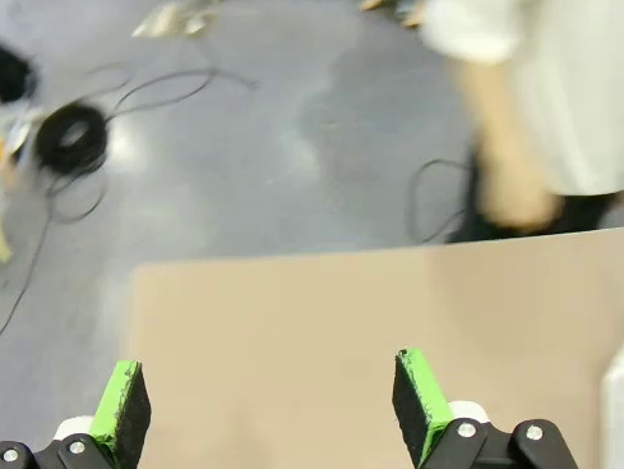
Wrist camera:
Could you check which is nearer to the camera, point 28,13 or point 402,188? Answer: Point 402,188
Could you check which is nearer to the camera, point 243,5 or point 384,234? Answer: Point 384,234
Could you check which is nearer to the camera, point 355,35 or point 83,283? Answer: Point 83,283
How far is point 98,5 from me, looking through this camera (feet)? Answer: About 8 ft
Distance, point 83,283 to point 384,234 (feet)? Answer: About 4 ft
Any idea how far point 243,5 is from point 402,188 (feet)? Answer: About 5 ft
